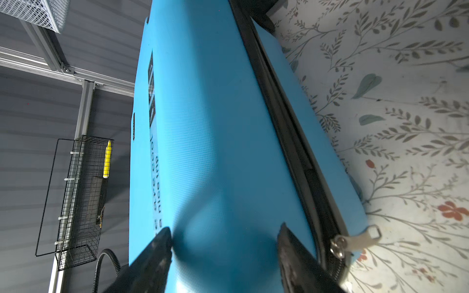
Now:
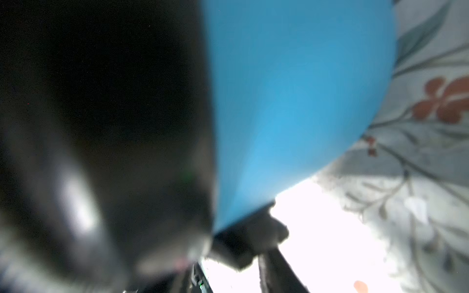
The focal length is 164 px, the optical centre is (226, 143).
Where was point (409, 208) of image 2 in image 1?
[346, 285]
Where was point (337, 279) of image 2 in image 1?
out of view
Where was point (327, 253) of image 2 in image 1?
out of view
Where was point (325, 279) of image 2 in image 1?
out of view
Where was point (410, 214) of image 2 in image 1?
[346, 287]
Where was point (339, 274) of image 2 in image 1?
out of view
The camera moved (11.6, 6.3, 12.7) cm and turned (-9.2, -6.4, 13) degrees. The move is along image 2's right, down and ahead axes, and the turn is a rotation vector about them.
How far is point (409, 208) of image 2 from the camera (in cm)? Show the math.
Same point in image 1: (346, 285)
Lens distortion: small, but non-square pixels can throw off triangulation
Depth by eye ≈ 6.8 cm
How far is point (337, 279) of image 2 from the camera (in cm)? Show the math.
Same point in image 1: out of view, so can't triangulate
Depth by eye ≈ 10.1 cm
